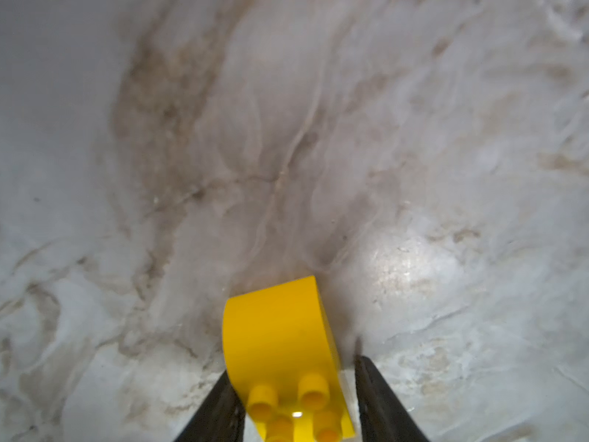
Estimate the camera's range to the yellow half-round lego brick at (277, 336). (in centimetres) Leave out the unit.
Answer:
7.3
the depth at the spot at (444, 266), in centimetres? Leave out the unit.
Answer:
8.1
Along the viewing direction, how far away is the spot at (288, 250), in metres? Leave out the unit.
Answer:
0.081
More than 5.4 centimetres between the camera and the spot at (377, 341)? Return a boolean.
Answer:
True
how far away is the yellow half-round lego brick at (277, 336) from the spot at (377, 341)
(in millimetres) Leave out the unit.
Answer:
43
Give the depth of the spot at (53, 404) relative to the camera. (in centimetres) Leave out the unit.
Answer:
10.9
